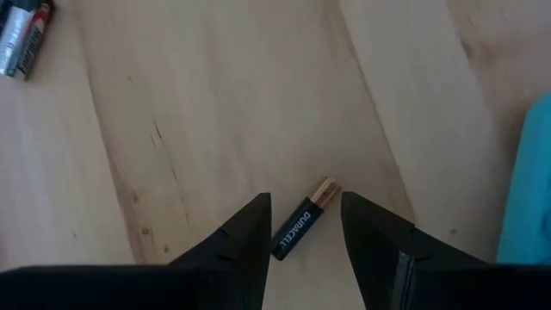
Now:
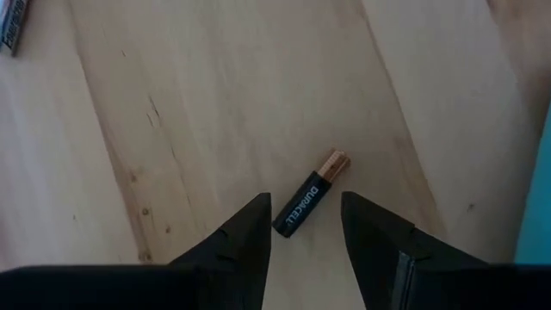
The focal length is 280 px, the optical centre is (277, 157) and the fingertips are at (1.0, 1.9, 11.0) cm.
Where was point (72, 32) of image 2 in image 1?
[83, 60]
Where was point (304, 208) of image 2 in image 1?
[297, 232]
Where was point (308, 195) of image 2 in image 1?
[301, 219]
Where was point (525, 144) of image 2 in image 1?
[501, 175]
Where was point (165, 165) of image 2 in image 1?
[166, 186]
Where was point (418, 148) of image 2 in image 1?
[404, 176]
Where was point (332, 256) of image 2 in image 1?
[325, 275]
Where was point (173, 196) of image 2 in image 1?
[173, 217]
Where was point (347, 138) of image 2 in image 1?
[337, 165]
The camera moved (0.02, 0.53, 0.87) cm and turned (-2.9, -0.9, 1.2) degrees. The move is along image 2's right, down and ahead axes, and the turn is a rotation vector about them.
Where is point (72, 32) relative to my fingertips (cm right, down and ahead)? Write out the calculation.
Match in image 1: (83, 60)
Lens distortion: small
With the camera's turn undone = (83, 60) rotated by (2.9, 0.9, -1.2) degrees = (84, 49)
Parallax in y = 49 - 32 = 17 px
Pixels from centre = 49 - 157 = -108 px
Depth = (focal length * move down - pixels from centre * move ahead) / parallax = (280 * 0.53 - (-108) * 0.87) / 17 = (148.4 - (-93.96)) / 17 = 242.36 / 17 = 14.3 cm
Right of the camera: about -10.6 cm
Down from the camera: about -6.5 cm
Offset = (right, down, depth) - fingertips = (-10.6, -6.5, 14.3) - (1.0, 1.9, 11.0) = (-11.6, -8.4, 3.3) cm
Between the fingers? no
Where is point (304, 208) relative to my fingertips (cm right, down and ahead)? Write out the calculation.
Match in image 1: (297, 232)
Lens distortion: small
With the camera's turn undone = (297, 232) rotated by (2.9, 0.9, -1.2) degrees = (303, 217)
Parallax in y = 217 - 208 = 9 px, too small to triangulate
Estimated depth: about 12.0 cm
Right of the camera = (x - centre x) * depth / focal length = (304 - 277) * 12.0 / 280 = 1.2 cm
Down from the camera = (y - centre y) * depth / focal length = (208 - 157) * 12.0 / 280 = 2.2 cm
Offset = (right, down, depth) - fingertips = (1.2, 2.2, 12.0) - (1.0, 1.9, 11.0) = (0.2, 0.3, 1.0) cm
Between the fingers? maybe
